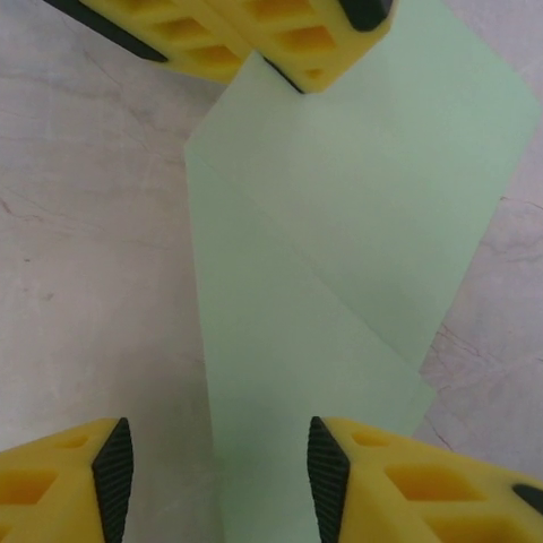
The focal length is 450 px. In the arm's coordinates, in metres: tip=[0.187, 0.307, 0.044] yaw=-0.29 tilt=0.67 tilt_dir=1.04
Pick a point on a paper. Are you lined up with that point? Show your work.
Paper: pixel (343, 203)
Where the gripper would land if lowered vertically: (197, 420)
Gap right in the image: about 0.044 m
Gap up in the image: about 0.063 m
Image right, in the arm's axes = (cos(yaw), sin(yaw)) = (cos(-0.29), sin(-0.29)) = (0.958, -0.286)
Image up, in the arm's axes = (-sin(yaw), cos(yaw)) = (0.286, 0.958)
Move = gap right * image right + gap up * image up = 0.044 * (0.958, -0.286) + 0.063 * (0.286, 0.958) = (0.060, 0.048) m
Goal = tip + move = (0.187, 0.307) + (0.060, 0.048) = (0.247, 0.355) m
Distance to move = sqrt(0.060^2 + 0.048^2) = 0.077 m
Lined up (within 0.02 m)? 0.077 >= 0.02, so no
